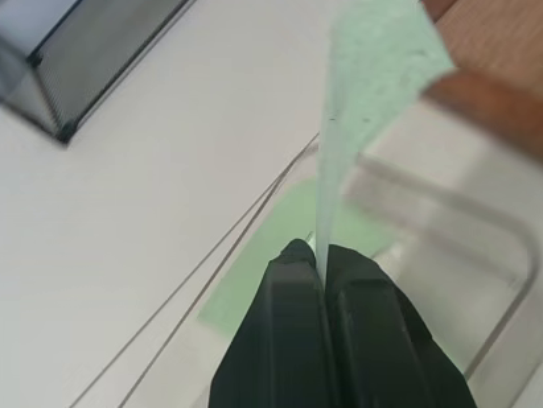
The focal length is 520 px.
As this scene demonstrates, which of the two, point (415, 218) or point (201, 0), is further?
point (201, 0)

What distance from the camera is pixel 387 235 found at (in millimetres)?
225

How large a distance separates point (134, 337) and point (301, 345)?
23.4 centimetres

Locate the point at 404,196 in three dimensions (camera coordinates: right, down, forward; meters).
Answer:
(0.059, -0.003, 0.230)

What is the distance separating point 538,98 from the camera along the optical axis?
8.16 inches

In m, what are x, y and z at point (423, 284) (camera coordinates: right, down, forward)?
(0.061, 0.032, 0.206)

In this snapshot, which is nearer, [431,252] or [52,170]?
[431,252]

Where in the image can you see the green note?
(373, 70)

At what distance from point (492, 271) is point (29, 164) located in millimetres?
396

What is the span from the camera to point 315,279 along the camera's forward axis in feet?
0.26

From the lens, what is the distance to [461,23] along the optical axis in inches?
9.81

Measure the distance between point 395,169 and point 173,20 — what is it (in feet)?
0.89

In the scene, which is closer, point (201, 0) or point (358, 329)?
point (358, 329)

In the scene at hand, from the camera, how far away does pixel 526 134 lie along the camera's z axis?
20.1cm

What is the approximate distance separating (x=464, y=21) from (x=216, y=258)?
0.17m

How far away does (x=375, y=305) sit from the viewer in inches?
2.82

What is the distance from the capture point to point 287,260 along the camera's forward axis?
0.290 feet

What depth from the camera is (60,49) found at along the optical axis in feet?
1.69
